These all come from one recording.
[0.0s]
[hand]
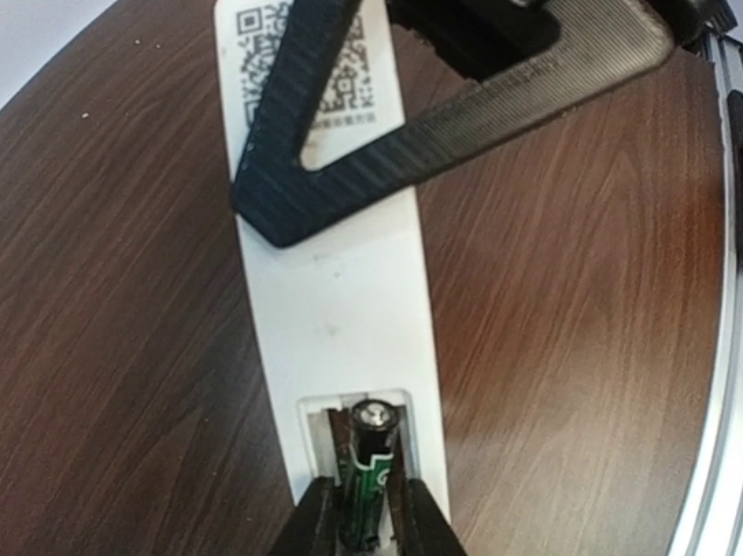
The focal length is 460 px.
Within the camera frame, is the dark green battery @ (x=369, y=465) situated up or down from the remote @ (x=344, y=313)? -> down
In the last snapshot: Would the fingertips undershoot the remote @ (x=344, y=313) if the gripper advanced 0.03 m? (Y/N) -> N
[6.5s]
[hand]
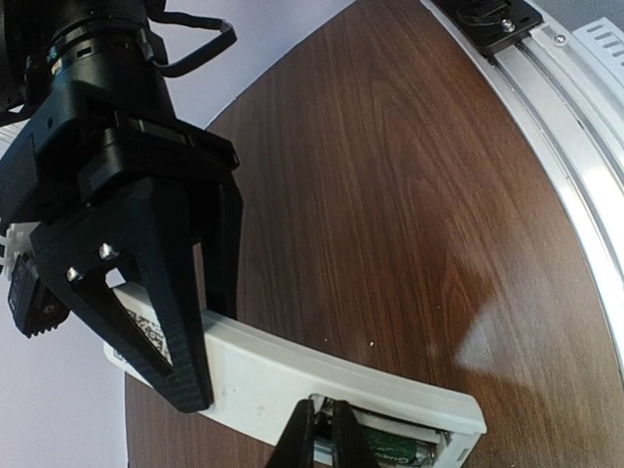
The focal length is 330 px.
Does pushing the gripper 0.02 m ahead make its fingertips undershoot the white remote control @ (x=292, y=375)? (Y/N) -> N
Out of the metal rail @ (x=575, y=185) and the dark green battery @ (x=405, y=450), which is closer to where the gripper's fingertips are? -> dark green battery
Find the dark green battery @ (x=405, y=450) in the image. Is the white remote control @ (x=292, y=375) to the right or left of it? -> left
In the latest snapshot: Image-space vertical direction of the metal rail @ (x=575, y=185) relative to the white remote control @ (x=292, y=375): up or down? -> up
